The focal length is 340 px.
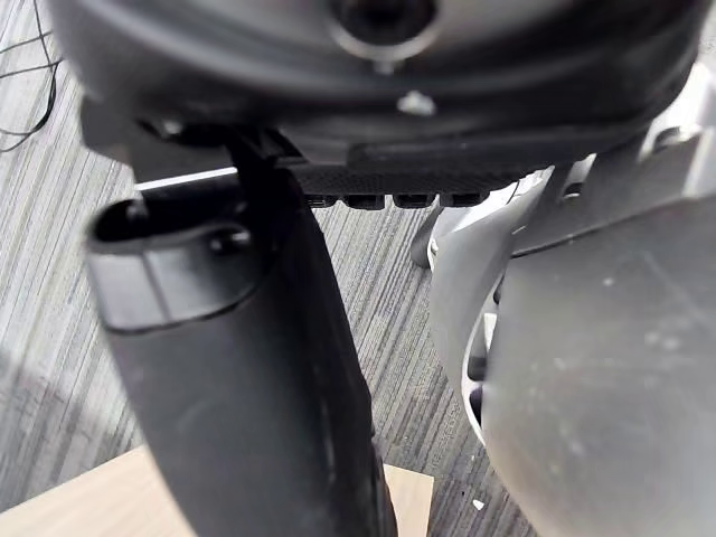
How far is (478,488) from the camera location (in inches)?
22.89

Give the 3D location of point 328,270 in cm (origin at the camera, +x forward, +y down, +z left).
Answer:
(6.9, -0.1, 0.8)

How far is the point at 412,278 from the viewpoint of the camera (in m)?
0.61

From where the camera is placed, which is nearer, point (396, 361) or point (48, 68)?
point (396, 361)

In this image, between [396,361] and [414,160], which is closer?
[414,160]

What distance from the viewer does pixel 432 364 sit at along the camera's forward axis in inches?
23.79

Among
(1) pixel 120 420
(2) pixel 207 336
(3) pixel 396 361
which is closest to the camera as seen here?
(2) pixel 207 336

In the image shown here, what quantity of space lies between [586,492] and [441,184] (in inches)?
2.63

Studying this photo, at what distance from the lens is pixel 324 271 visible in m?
0.07

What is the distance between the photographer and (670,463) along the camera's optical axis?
0.04 meters

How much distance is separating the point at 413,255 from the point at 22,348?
1.03m

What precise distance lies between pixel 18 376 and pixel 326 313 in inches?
48.73

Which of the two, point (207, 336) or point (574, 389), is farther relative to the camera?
point (574, 389)

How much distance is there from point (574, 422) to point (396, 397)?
590 mm

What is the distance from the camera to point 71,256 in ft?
2.70

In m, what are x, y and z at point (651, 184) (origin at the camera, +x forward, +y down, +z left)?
(0.061, -0.016, -0.052)

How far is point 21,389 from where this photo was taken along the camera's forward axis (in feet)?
2.84

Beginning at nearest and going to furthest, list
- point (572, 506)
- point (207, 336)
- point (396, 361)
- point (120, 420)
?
point (207, 336), point (572, 506), point (396, 361), point (120, 420)

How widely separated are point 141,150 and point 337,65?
33 mm

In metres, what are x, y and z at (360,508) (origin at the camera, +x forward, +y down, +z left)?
(0.066, 0.046, 0.001)

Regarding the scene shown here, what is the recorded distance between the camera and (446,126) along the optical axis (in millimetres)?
51

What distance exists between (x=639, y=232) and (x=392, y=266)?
0.56 m

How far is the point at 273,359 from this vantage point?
0.05 metres
